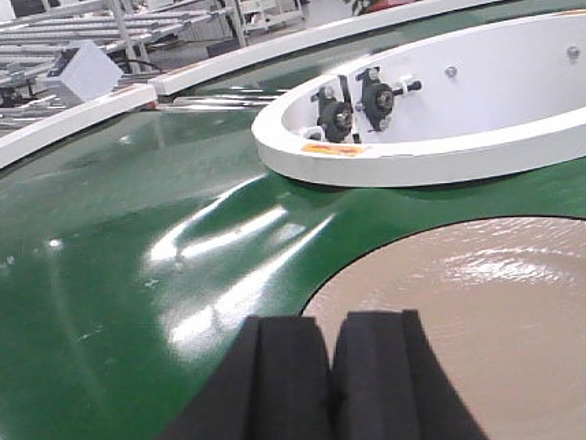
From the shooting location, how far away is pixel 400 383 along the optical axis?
0.097 meters

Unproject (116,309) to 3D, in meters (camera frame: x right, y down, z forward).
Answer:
(-0.142, 0.072, 0.560)

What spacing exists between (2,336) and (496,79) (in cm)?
85.2

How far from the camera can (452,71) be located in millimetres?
1111

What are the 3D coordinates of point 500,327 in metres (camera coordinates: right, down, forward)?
(0.114, 0.059, 0.368)

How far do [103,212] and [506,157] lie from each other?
1.528ft

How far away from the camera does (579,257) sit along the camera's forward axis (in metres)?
0.386

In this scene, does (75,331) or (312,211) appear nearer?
(75,331)

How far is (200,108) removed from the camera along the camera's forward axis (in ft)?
3.988

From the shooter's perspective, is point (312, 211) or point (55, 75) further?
point (55, 75)

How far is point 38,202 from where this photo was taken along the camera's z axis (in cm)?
90.8

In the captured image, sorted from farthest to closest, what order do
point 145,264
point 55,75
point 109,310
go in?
point 55,75, point 145,264, point 109,310

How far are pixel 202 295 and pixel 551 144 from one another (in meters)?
0.328

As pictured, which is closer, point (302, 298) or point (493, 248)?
point (493, 248)

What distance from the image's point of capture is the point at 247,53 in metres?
1.501

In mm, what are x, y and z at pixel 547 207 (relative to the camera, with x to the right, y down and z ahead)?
(204, -10, 533)

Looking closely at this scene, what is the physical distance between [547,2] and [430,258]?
1185mm

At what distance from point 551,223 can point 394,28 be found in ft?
4.053

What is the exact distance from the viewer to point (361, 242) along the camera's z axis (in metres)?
0.559

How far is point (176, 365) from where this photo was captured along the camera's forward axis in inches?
18.13

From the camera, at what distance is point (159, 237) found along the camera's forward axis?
683mm

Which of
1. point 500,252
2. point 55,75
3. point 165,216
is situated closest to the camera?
point 500,252

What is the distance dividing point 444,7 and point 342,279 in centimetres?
131.1
